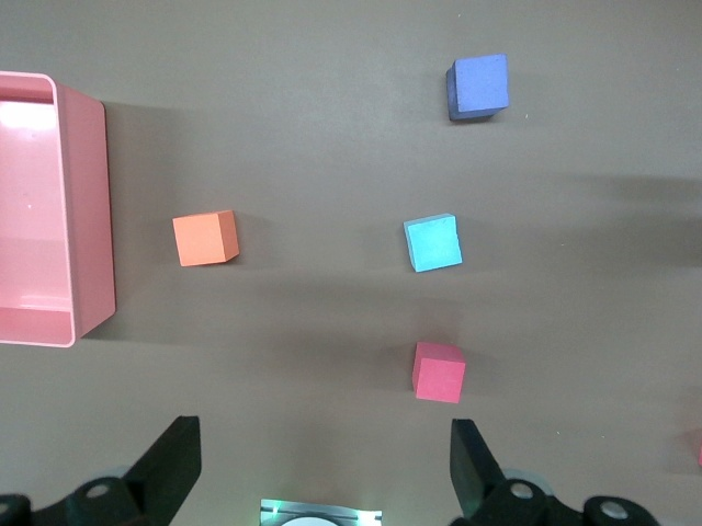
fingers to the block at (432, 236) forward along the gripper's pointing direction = 36.6 cm
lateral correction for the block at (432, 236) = right: 10.6 cm
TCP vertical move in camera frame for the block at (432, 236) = up
